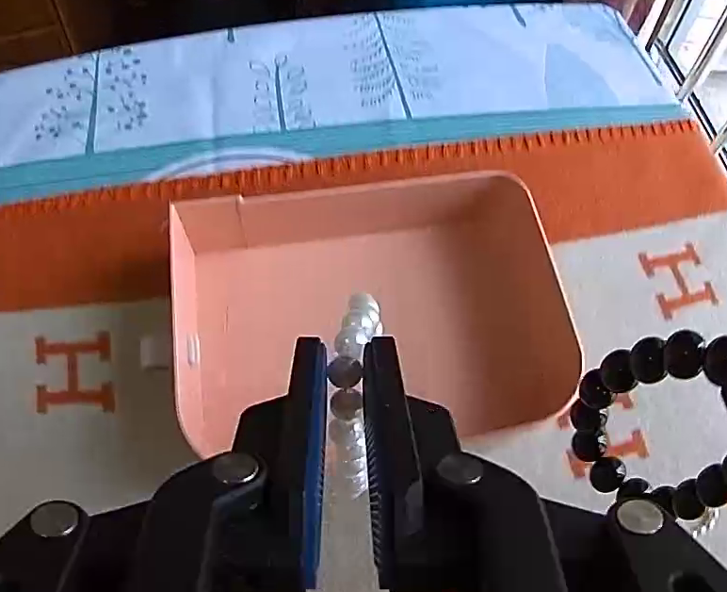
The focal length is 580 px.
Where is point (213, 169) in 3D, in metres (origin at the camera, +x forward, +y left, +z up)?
(0.334, 0.090, 0.075)

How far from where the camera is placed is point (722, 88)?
3.553 feet

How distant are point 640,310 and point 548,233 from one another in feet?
0.23

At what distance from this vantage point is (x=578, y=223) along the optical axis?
329 mm

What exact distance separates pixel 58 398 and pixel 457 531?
10.22 inches

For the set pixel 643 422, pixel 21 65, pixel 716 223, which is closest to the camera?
pixel 643 422

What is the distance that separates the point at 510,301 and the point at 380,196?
0.288 ft

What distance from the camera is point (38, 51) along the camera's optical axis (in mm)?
996

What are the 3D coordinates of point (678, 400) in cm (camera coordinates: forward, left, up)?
(28.6, -17.4, -6.3)

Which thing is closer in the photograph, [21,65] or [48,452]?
[48,452]

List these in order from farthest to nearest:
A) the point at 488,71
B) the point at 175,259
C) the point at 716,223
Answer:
1. the point at 488,71
2. the point at 716,223
3. the point at 175,259

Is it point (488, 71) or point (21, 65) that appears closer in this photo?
point (488, 71)

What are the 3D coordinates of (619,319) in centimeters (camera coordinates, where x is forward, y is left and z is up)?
(30.4, -14.3, -1.6)

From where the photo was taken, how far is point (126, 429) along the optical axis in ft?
0.88

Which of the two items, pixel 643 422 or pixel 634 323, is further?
pixel 634 323

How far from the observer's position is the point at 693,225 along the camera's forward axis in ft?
1.09

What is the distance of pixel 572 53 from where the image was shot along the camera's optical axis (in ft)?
1.29

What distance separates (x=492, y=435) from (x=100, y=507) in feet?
0.61

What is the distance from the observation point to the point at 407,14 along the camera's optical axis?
0.40 meters

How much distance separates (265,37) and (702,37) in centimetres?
81.2

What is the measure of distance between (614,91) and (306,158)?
233 mm

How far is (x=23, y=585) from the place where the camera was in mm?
55

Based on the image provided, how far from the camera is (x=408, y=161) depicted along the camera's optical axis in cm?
34.1
